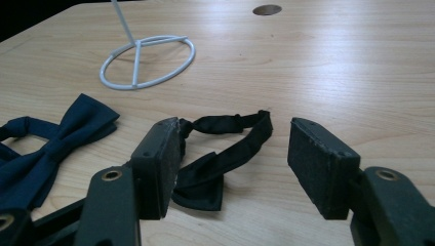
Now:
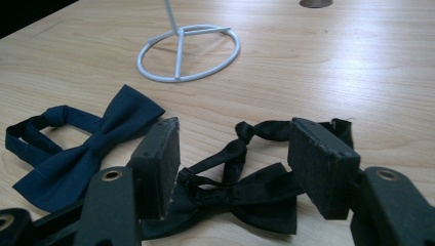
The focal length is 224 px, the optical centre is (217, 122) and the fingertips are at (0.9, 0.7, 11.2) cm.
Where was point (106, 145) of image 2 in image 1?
[62, 149]
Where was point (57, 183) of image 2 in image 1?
[14, 187]
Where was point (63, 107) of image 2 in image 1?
[24, 118]
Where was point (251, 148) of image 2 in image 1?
[193, 142]
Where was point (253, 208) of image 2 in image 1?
[187, 192]
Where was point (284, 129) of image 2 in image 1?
[220, 123]
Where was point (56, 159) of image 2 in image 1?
[13, 164]
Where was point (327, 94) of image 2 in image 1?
[266, 91]
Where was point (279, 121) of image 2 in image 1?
[214, 116]
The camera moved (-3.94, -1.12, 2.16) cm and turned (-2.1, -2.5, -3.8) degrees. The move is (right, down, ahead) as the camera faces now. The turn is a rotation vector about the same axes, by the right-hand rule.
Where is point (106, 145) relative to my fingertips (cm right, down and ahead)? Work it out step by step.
Same point in image 1: (62, 149)
Lens distortion: small
Without the rotation = (62, 149) rotated by (2.1, 2.5, 3.8) degrees = (75, 130)
Disparity in x = 75 - 106 = -31 px
Pixels from centre = 75 - 217 = -142 px
Depth = (focal length × move right - pixels from centre × move ahead) / disparity = (224 × (-3.94) - (-142) × 2.16) / (-31) = (-882.56 - (-306.72)) / (-31) = -575.84 / (-31) = 18.6 cm
Right of the camera = (x - centre x) × depth / focal length = (106 - 217) × 18.6 / 224 = -9.2 cm
Down from the camera = (y - centre y) × depth / focal length = (145 - 122) × 18.6 / 224 = 1.9 cm
From the fingertips = (right, down, depth) - fingertips = (-9.2, 1.9, 18.6) - (0.9, 0.7, 11.2) = (-10.1, 1.2, 7.4) cm
Would the fingertips close on that exact spot? no
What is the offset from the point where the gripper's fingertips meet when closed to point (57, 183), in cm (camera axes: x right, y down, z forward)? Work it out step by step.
Same point in image 1: (14, 187)
Lens distortion: small
Without the rotation = (14, 187) rotated by (2.1, 2.5, 3.8) degrees = (29, 163)
Disparity in x = 29 - 57 = -28 px
Pixels from centre = 29 - 217 = -188 px
Depth = (focal length × move right - pixels from centre × move ahead) / disparity = (224 × (-3.94) - (-188) × 2.16) / (-28) = (-882.56 - (-406.08)) / (-28) = -476.48 / (-28) = 17.0 cm
Right of the camera = (x - centre x) × depth / focal length = (57 - 217) × 17.0 / 224 = -12.1 cm
Down from the camera = (y - centre y) × depth / focal length = (183 - 122) × 17.0 / 224 = 4.6 cm
From the fingertips = (right, down, depth) - fingertips = (-12.1, 4.6, 17.0) - (0.9, 0.7, 11.2) = (-13.0, 3.9, 5.8) cm
Would the fingertips close on that exact spot? no
